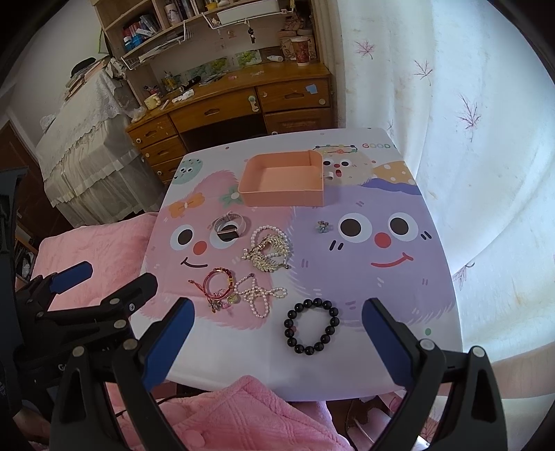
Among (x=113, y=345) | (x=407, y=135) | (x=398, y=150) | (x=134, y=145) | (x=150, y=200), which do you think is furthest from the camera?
(x=150, y=200)

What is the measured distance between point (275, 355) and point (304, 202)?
0.293 m

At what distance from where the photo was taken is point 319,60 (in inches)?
34.80

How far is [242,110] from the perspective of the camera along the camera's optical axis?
903 millimetres

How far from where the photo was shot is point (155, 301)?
387mm

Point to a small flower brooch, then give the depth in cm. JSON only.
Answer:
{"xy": [323, 226], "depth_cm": 39.0}

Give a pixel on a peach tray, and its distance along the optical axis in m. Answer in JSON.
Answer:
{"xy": [283, 196], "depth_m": 0.418}

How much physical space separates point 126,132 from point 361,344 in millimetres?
1488

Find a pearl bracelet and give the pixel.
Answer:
(263, 229)

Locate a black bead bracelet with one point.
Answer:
(311,330)

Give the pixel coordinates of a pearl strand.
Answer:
(260, 298)

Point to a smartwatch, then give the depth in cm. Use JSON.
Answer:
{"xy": [230, 227], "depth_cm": 44.5}

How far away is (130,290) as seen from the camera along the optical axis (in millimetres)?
112

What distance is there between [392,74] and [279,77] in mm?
613

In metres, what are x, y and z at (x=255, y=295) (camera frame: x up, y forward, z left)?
(-0.097, 0.356, 0.039)

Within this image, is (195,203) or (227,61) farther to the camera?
(227,61)

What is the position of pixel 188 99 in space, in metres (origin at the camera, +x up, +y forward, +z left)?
(0.723, 0.851, 0.463)

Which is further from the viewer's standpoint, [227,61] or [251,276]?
[227,61]

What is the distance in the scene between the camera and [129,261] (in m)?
0.640

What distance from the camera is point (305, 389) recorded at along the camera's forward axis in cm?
26.4

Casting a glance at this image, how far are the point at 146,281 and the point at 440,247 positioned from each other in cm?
45.9

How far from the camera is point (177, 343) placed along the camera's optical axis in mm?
86

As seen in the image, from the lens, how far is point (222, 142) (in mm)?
1412
